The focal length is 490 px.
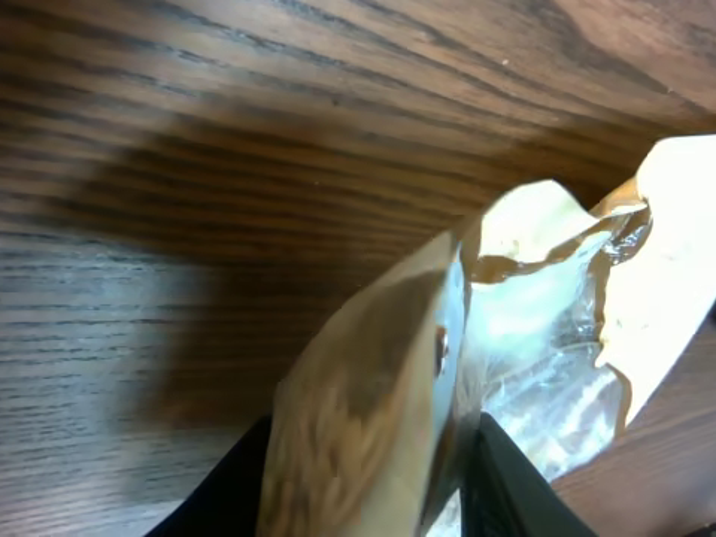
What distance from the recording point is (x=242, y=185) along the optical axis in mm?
96

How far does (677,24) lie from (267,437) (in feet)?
0.435

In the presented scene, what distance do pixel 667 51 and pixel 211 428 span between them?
15.2 centimetres

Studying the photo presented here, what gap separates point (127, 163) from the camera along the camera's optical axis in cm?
8.6

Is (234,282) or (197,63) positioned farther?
(234,282)

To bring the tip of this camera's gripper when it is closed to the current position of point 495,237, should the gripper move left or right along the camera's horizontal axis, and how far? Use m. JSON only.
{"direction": "right", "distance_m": 0.035}

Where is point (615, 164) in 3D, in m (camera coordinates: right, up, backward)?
(0.072, 0.029, -0.134)

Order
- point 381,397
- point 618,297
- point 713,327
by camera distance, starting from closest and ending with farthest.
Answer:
point 381,397, point 618,297, point 713,327

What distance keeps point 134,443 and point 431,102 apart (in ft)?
0.356

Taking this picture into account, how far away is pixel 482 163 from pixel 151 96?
7.4cm

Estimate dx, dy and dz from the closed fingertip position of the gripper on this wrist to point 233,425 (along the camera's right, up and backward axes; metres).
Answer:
(-0.034, -0.009, -0.037)

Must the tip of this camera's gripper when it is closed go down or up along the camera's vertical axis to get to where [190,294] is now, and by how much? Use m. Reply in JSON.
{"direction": "up", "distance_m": 0.028}

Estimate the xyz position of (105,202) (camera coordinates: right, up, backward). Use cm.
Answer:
(-4.6, 1.2, -8.8)

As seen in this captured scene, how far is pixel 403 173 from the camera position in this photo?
4.30 inches

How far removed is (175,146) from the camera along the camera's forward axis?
0.286 ft

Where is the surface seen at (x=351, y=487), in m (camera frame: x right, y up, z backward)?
(-0.001, -0.029, -0.063)

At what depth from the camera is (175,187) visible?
9.1cm

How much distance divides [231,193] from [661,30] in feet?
0.357

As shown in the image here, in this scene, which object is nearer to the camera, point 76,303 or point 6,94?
point 6,94

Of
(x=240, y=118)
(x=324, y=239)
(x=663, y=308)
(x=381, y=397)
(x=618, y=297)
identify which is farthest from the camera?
(x=663, y=308)

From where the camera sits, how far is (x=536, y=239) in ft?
0.413

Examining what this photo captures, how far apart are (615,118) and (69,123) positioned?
0.407 ft

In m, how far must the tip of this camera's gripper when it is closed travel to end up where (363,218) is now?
0.048

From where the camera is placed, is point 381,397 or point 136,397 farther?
point 136,397

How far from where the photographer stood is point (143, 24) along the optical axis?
7.5cm

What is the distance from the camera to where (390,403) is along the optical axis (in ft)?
0.214

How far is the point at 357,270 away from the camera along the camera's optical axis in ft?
0.391
